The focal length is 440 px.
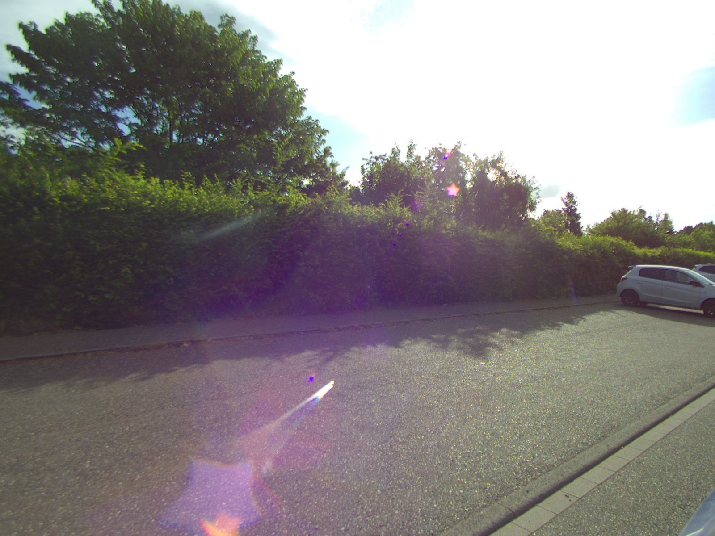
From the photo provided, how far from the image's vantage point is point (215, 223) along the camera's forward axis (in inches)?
334

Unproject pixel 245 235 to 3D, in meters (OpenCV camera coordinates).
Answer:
(-2.20, -0.63, 8.88)

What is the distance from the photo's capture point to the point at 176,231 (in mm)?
8053

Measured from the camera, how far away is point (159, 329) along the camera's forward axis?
7.28 m

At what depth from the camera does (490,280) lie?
45.7ft

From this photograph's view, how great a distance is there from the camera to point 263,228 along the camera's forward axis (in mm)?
9171

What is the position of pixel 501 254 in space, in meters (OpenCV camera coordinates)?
(4.66, -0.43, 14.13)

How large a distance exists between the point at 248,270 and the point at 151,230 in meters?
1.90

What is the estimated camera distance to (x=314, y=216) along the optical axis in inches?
398

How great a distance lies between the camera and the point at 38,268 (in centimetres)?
680

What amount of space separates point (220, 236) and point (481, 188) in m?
14.1

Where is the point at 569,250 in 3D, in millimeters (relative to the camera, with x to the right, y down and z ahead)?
(8198, -638, 16734)

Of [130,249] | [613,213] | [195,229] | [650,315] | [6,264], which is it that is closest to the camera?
[6,264]

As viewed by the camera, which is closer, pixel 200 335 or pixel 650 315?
pixel 200 335

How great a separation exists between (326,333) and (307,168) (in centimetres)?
1239

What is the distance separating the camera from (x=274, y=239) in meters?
9.30

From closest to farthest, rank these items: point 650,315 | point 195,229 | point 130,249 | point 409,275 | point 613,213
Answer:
point 130,249 → point 195,229 → point 409,275 → point 650,315 → point 613,213

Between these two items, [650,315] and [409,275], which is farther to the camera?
[650,315]

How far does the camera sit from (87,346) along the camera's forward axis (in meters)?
6.08

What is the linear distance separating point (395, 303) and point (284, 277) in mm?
3160

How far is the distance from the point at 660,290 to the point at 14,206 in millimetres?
17302

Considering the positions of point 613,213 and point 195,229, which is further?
point 613,213

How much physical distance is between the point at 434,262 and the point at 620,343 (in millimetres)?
5100
